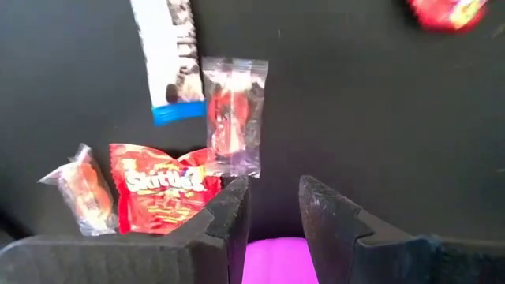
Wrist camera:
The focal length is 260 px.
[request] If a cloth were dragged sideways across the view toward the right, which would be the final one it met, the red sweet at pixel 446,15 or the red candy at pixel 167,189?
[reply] the red sweet
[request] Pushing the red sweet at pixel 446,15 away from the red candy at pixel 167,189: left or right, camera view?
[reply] right
